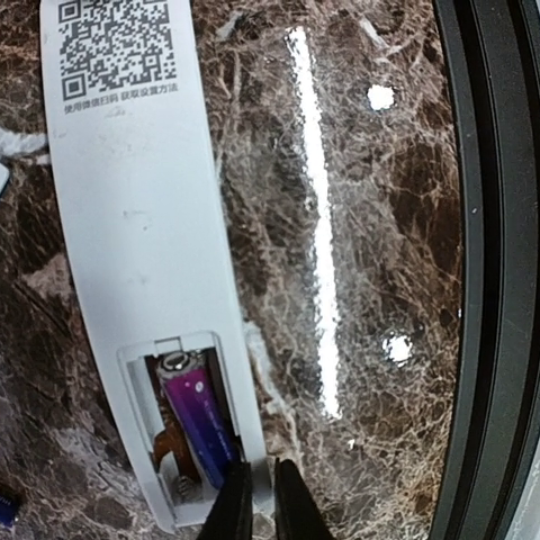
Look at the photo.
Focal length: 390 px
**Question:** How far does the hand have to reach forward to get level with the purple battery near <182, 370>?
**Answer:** 6 mm.

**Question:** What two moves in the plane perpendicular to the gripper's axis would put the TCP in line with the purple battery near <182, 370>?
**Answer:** Left 19 mm; up 32 mm.

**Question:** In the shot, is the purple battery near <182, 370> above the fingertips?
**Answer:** Yes.

